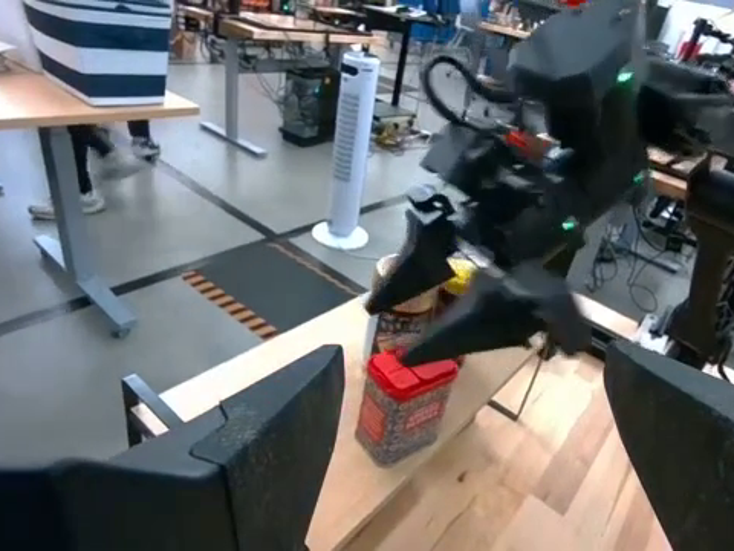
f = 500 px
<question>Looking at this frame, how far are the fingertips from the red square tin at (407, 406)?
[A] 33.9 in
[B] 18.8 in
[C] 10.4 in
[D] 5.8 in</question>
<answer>C</answer>
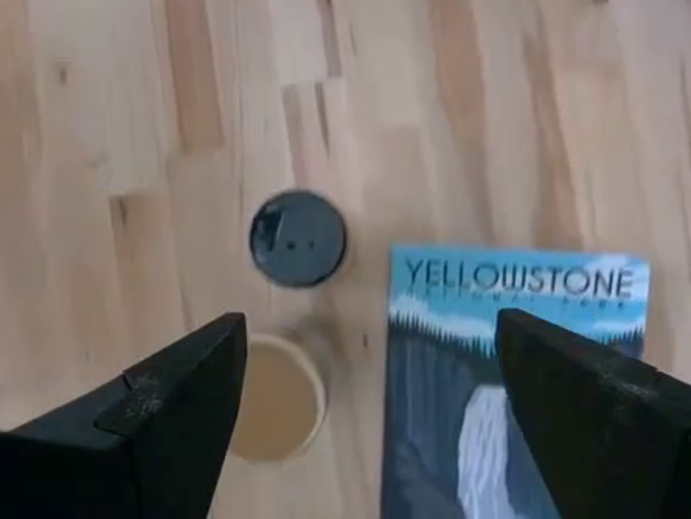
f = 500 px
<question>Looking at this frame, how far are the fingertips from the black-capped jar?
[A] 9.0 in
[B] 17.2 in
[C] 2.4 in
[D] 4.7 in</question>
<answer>D</answer>
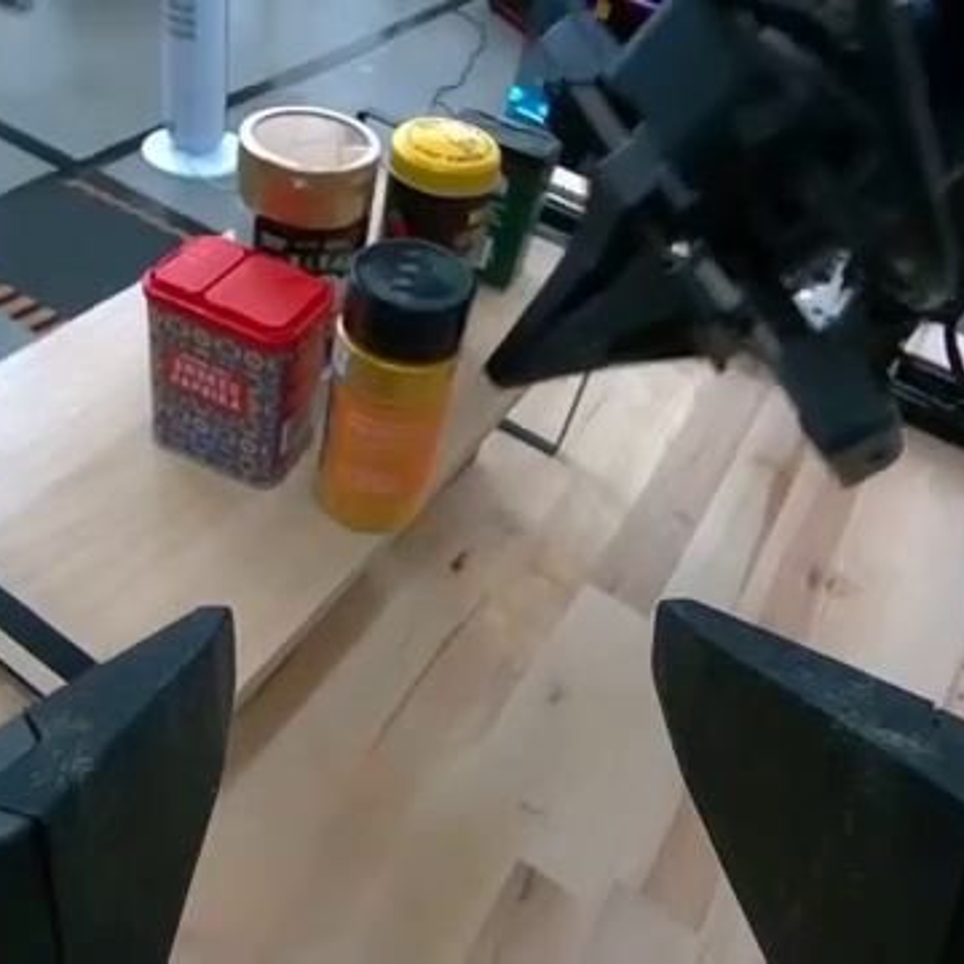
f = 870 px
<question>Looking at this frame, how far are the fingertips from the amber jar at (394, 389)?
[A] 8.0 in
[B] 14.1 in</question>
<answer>A</answer>
